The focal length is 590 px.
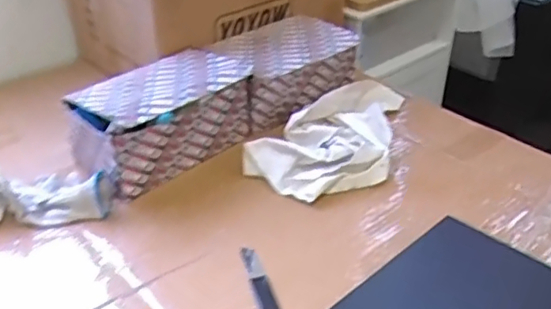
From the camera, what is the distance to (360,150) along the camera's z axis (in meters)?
0.87

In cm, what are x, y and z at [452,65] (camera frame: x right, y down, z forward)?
(56.9, -28.4, 189.7)

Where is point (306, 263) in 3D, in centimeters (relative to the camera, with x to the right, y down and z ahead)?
(3.8, 13.3, 72.2)

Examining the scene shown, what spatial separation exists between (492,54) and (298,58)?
979 millimetres

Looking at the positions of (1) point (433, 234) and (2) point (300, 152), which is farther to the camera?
(2) point (300, 152)

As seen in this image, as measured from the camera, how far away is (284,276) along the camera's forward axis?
2.270 ft

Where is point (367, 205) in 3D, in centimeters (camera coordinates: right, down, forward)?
(13.0, 7.2, 83.5)

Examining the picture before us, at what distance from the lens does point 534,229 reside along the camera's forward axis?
78.6 centimetres

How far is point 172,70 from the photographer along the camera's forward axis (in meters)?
0.92

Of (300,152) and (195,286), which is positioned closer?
(195,286)

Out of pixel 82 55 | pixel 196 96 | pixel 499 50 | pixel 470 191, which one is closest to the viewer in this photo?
pixel 196 96

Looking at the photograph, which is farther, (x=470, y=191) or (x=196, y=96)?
(x=470, y=191)

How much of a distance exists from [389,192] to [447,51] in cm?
100.8

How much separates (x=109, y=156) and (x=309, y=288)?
1.034ft

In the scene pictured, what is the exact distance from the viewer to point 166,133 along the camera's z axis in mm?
818

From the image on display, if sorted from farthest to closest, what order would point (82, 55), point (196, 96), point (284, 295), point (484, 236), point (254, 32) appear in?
1. point (82, 55)
2. point (254, 32)
3. point (196, 96)
4. point (484, 236)
5. point (284, 295)

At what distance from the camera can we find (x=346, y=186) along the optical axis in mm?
839

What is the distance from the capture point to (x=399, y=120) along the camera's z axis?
3.384ft

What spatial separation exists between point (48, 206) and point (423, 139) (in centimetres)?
59.7

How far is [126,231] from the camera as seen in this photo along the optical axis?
777 mm

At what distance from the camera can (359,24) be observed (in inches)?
53.01

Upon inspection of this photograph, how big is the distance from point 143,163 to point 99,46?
43.5 cm

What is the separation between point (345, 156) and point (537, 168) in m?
0.30
